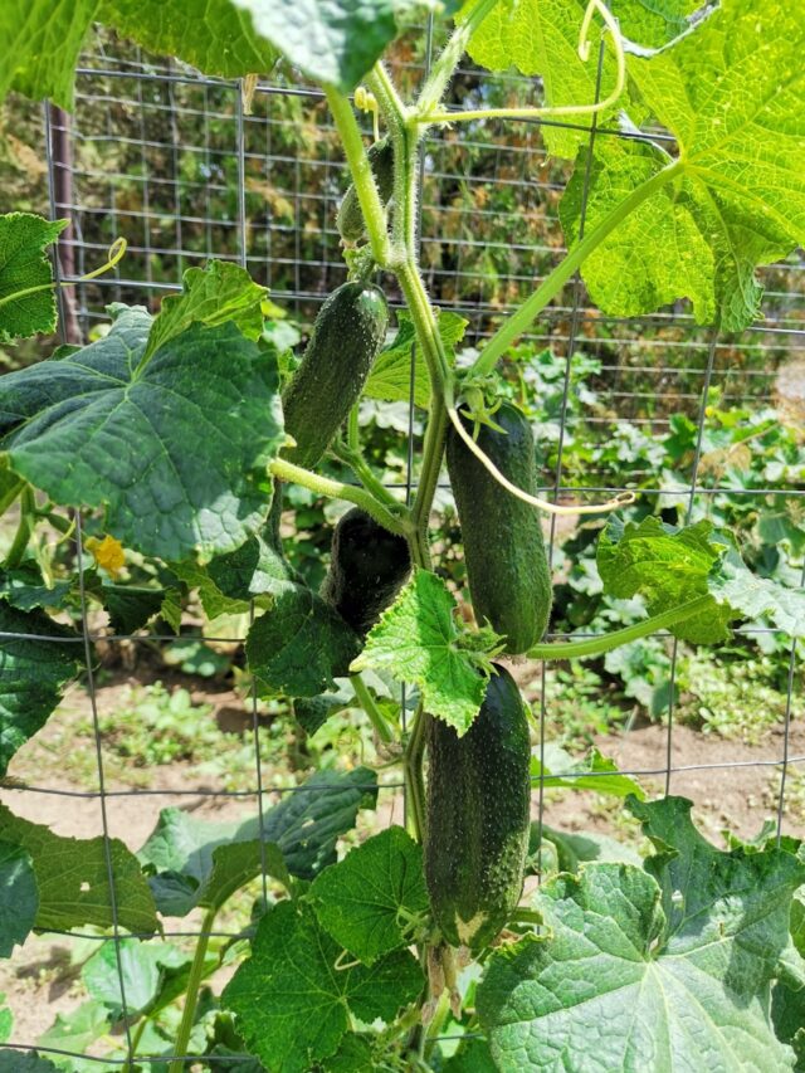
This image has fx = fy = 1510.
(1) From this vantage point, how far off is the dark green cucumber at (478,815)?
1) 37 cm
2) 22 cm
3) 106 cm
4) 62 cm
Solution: 4)
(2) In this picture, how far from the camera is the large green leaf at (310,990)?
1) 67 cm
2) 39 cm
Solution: 1)
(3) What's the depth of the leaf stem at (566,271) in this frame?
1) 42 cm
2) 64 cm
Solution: 2)
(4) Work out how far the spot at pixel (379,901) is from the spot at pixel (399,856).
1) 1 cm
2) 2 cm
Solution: 2)
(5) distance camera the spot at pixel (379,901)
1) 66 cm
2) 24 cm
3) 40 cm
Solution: 1)
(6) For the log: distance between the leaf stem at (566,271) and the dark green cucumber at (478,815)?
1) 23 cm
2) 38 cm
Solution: 1)
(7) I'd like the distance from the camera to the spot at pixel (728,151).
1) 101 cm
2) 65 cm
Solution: 2)
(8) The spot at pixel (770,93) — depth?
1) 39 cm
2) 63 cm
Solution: 2)
